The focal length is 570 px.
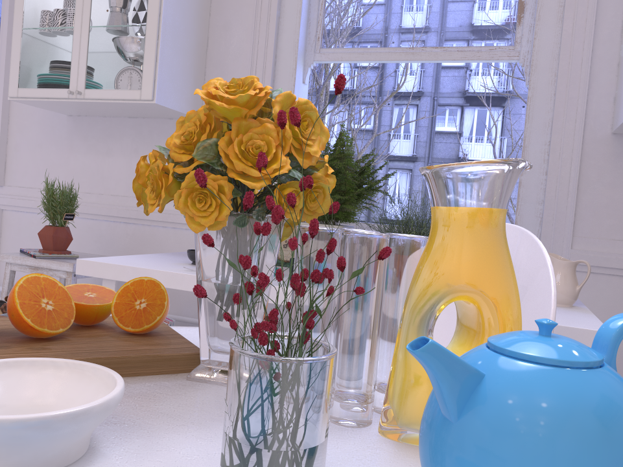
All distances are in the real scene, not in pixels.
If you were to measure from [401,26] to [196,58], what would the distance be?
0.97 meters

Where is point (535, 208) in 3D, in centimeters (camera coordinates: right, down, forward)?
(91, -10, 235)

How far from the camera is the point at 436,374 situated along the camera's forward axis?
0.32m

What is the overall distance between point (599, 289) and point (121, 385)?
2.19 m

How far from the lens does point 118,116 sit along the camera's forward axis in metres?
2.96

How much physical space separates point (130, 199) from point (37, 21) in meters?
0.93

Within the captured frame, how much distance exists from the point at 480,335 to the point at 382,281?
0.33 ft

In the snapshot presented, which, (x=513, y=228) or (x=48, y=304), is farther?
(x=513, y=228)

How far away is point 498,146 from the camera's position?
18.2ft

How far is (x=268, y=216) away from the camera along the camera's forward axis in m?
0.62

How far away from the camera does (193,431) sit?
50 cm

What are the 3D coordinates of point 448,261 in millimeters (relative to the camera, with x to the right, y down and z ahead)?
(123, 25, 515)

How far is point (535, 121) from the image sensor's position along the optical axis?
7.69 ft

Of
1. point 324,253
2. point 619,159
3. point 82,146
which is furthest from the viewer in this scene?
point 82,146

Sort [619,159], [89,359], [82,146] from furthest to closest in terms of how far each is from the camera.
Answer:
[82,146]
[619,159]
[89,359]

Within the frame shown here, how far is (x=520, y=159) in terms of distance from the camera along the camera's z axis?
0.52 m

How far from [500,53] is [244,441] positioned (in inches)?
96.4

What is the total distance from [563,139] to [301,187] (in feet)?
6.92

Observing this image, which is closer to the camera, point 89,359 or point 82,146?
point 89,359

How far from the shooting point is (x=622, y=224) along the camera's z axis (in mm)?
2214

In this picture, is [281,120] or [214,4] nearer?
[281,120]

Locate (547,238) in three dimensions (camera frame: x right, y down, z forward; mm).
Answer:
(938, 18, 2298)

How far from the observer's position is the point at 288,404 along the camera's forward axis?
0.37 m
